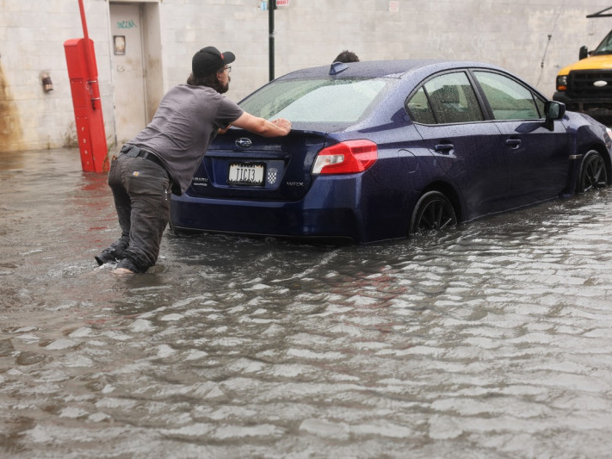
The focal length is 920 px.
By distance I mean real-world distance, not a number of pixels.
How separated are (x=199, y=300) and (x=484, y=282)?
1.76 meters

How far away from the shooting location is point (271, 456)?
325 centimetres

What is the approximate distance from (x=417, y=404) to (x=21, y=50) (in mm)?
12983

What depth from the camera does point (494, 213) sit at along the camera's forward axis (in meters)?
7.62

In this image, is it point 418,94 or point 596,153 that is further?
point 596,153

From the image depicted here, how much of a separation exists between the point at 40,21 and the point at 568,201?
1004 centimetres

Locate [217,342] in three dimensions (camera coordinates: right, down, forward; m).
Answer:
(-0.44, 0.56, 4.59)

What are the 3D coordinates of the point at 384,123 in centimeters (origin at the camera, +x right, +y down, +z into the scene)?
(55, -75, 650)

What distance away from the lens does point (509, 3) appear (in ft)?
78.1

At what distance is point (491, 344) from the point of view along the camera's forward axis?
4483mm

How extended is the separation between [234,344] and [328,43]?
15982mm

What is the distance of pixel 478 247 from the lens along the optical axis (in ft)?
21.8

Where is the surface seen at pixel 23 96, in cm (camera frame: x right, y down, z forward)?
(-466, -219, 1527)

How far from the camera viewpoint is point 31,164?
1352 centimetres

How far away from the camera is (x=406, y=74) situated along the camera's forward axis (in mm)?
6926

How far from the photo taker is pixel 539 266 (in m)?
6.10

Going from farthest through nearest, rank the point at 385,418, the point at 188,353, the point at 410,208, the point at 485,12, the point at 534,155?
the point at 485,12
the point at 534,155
the point at 410,208
the point at 188,353
the point at 385,418

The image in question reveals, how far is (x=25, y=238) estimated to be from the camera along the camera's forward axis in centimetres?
754

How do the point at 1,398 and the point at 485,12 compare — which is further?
the point at 485,12

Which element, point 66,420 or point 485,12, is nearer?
point 66,420

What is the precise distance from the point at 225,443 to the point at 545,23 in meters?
23.5

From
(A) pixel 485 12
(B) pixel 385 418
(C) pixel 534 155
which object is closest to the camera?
(B) pixel 385 418

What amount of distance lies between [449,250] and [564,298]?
1.35 m
